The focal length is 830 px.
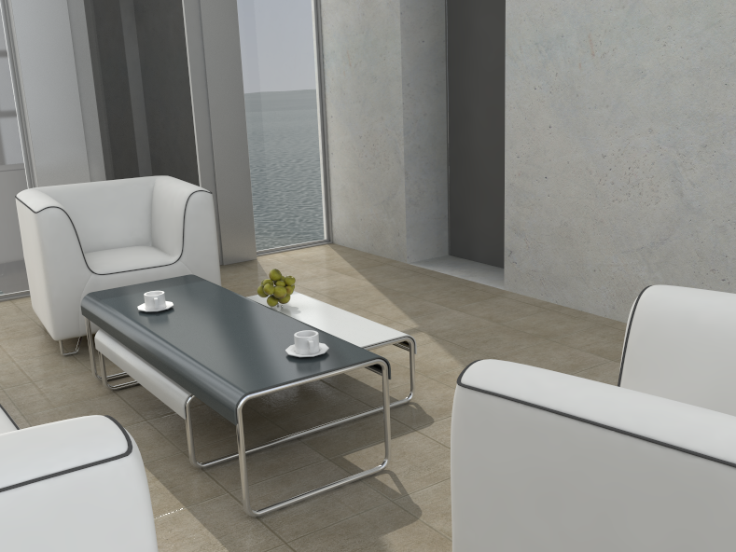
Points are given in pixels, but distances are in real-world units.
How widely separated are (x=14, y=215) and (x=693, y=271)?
12.2 ft

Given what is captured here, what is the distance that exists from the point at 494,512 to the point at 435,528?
83cm

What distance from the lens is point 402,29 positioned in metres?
5.03

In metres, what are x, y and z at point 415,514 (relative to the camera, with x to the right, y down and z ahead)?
(0.14, 0.68, 2.35)

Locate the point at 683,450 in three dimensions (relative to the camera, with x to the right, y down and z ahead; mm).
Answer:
(460, 255, 1196)

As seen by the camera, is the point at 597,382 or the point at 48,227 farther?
the point at 48,227

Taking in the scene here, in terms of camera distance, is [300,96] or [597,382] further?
[300,96]

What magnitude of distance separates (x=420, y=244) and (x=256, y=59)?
1.64m

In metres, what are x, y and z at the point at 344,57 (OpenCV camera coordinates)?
(-0.16, -1.46, 5.56)

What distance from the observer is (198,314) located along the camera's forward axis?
9.93 ft

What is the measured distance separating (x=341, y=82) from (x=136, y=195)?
6.11ft

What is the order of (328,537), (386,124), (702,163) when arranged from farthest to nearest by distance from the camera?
(386,124) → (702,163) → (328,537)

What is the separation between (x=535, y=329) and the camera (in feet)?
12.9

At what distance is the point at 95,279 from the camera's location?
382 cm

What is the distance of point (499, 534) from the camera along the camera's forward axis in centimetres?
149

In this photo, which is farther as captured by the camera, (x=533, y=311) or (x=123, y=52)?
(x=123, y=52)

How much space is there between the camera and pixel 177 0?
5082mm

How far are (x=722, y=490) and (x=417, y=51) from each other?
431 centimetres

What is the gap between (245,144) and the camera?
5.47m

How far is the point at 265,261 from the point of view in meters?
5.59

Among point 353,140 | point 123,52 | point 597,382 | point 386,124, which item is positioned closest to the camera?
point 597,382

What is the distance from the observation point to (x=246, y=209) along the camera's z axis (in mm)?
5556

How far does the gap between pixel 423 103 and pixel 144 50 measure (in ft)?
5.65
